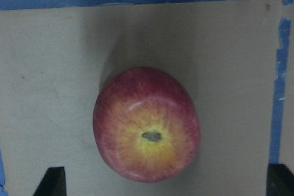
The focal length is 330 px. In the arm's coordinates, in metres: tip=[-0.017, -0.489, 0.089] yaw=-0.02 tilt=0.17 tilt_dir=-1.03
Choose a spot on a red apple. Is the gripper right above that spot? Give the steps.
Red apple: at (147, 123)
Spot straight below the gripper: (150, 123)
Offset right in the image ≈ -0.003 m
Offset up in the image ≈ 0.000 m
Image right, in the arm's axes = (cos(yaw), sin(yaw)) = (cos(-0.02), sin(-0.02)) = (1.000, -0.020)
Image up, in the arm's axes = (-sin(yaw), cos(yaw)) = (0.020, 1.000)
Move = offset right × image right + offset up × image up = -0.003 × (1.000, -0.020) + 0.000 × (0.020, 1.000) = (-0.003, 0.000) m
Goal = tip + move = (-0.017, -0.489) + (-0.003, 0.000) = (-0.020, -0.489) m
Distance to move = √((-0.003)² + 0.000²) = 0.003 m
Lined up (within 0.02 m)? 0.003 < 0.02, so yes
